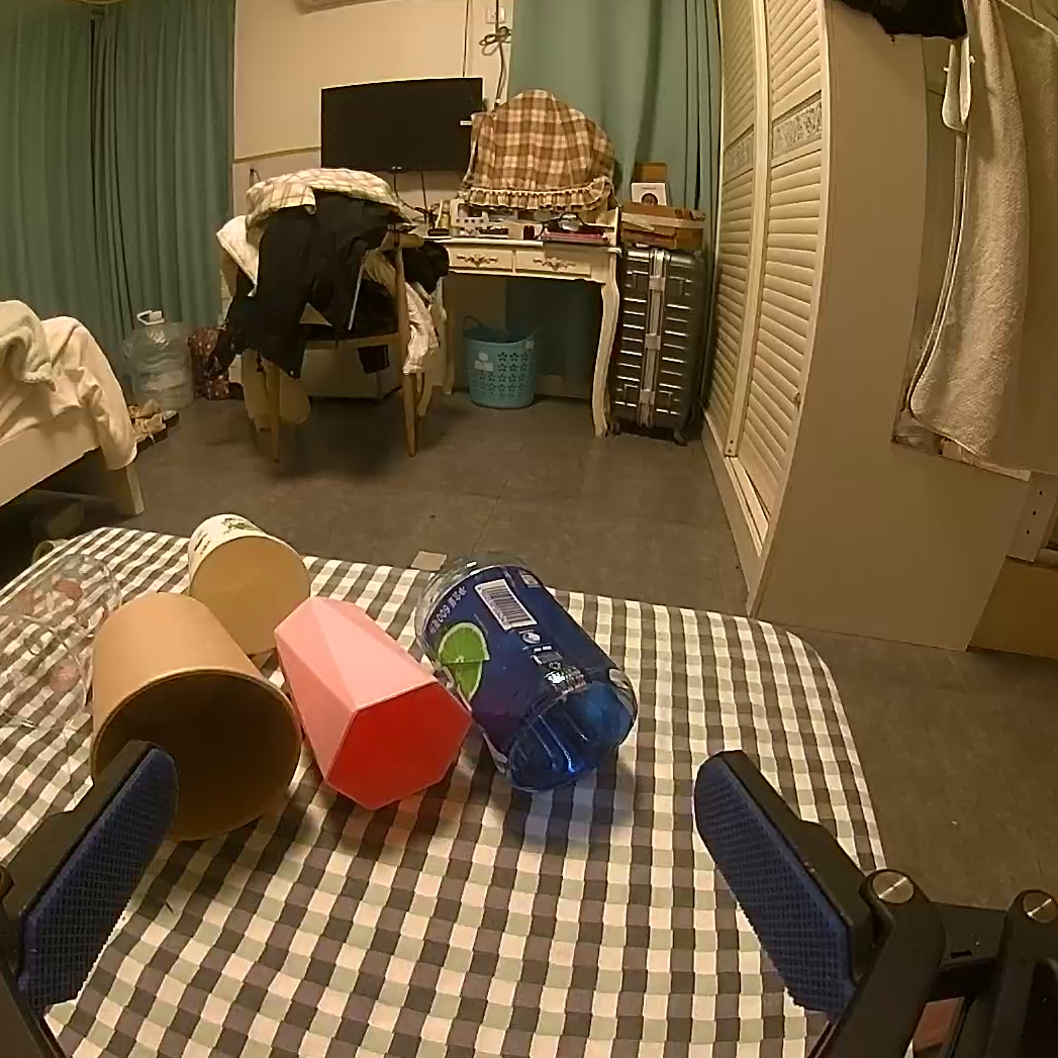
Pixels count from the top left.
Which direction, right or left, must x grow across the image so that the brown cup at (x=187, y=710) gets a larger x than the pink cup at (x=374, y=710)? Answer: Left.
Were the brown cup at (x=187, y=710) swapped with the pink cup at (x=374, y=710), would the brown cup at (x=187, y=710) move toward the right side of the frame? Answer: Yes.
